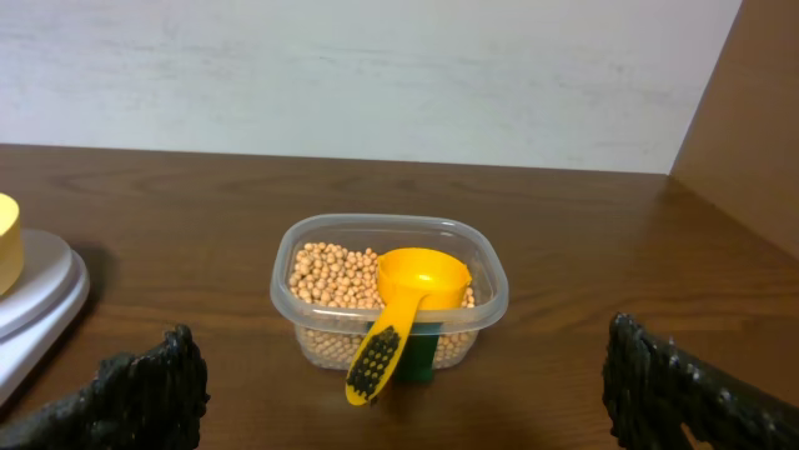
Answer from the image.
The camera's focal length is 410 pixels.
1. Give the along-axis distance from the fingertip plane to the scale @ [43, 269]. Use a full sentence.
Along where the gripper points, the separation between its tips and the scale is 17.9 centimeters.
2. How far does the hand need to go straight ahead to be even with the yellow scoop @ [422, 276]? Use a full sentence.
The approach-axis offset between the TCP and the yellow scoop @ [422, 276] is 18.6 centimeters.
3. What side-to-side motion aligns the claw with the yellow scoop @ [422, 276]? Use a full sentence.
With respect to the gripper tips, the lateral displacement of the yellow scoop @ [422, 276] is 1.9 centimeters to the right.
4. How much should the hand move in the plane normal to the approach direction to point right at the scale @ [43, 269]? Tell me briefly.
It's 25.9 centimeters to the left and 8.2 centimeters down.
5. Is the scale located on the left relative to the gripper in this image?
Yes
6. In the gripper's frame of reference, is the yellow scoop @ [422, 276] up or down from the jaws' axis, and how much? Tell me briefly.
Move 9.1 centimeters down.
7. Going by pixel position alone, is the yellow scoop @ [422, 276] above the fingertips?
Yes.
